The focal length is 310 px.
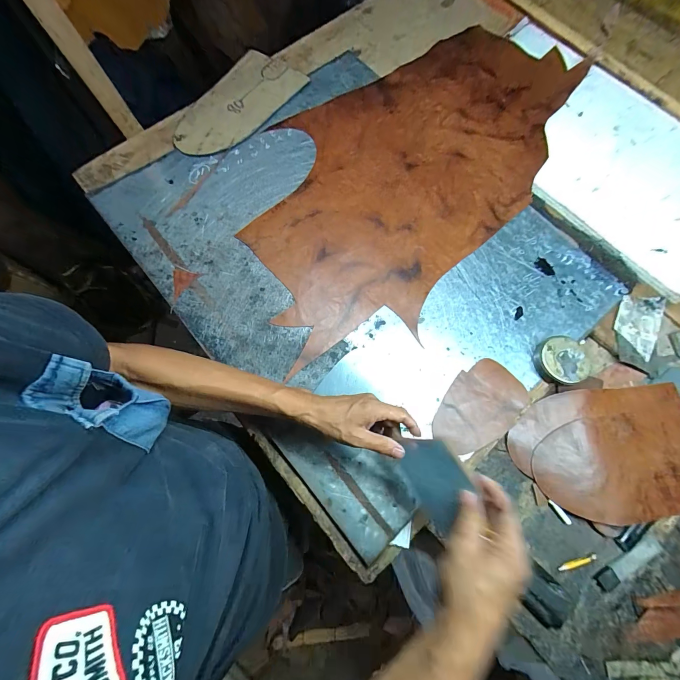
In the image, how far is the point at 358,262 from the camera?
1.793 feet

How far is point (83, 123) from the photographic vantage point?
1.978 ft

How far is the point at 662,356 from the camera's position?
542 millimetres

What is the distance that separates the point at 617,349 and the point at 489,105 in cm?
52.8

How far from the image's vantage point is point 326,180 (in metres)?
0.596

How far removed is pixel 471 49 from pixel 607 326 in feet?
2.066

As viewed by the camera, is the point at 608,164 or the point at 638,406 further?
the point at 608,164

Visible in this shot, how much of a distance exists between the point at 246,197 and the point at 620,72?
788 millimetres

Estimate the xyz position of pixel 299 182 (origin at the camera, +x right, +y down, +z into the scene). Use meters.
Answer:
(-0.077, -0.302, 0.593)

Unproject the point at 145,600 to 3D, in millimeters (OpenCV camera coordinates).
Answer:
(-126, 169, 201)

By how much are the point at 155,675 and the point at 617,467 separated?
599mm

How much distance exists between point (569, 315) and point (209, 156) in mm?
717

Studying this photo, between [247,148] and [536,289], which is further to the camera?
[247,148]

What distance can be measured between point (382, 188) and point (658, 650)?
0.830 metres

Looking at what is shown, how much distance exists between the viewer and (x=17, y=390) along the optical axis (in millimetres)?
210

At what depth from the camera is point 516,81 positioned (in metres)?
0.625

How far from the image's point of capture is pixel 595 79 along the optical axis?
0.630 metres

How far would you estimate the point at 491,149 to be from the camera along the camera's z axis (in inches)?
23.75

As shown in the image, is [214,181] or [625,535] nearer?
[625,535]

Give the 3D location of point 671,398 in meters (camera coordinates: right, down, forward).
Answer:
(0.543, 0.096, 0.508)

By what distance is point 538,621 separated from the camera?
0.432 meters
